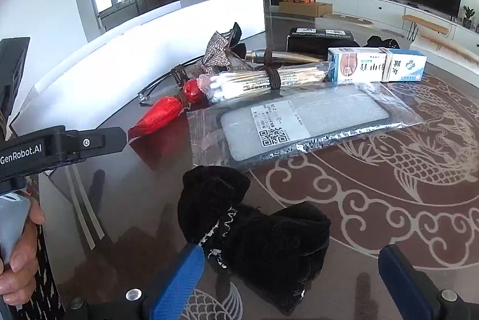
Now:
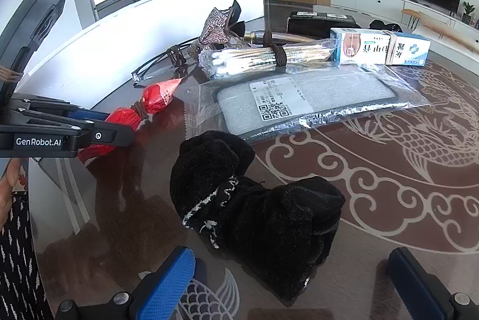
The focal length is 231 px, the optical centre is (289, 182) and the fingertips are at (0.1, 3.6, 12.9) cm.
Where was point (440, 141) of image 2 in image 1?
[431, 159]
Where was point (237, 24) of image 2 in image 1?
[238, 46]
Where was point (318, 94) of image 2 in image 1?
[314, 118]
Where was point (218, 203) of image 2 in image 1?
[221, 234]
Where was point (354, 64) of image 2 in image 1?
[350, 84]
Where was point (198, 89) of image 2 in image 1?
[202, 113]
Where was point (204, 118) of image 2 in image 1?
[209, 143]
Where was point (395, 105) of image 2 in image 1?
[388, 126]
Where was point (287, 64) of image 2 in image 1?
[282, 87]
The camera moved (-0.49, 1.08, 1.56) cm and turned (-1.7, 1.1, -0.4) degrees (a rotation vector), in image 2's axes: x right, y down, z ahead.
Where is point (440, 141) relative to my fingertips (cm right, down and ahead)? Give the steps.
Same point in image 1: (431, 159)
Lens distortion: too large to triangulate
Depth by eye ≈ 16.9 cm
Right of the camera ≈ 13.2 cm
Down from the camera ≈ -3.6 cm
Offset = (right, down, depth) − fingertips = (13.2, -3.6, 16.9) − (0.1, 3.6, 12.9) = (13.1, -7.2, 4.0) cm
Between the fingers? no
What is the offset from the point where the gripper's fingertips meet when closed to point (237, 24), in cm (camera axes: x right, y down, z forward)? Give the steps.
Same point in image 1: (238, 46)
Lens distortion: too large to triangulate
Depth by eye ≈ 20.6 cm
Right of the camera ≈ -5.7 cm
Down from the camera ≈ -17.2 cm
Offset = (right, down, depth) − fingertips = (-5.7, -17.2, 20.6) − (0.1, 3.6, 12.9) = (-5.8, -20.8, 7.7) cm
Between the fingers? no
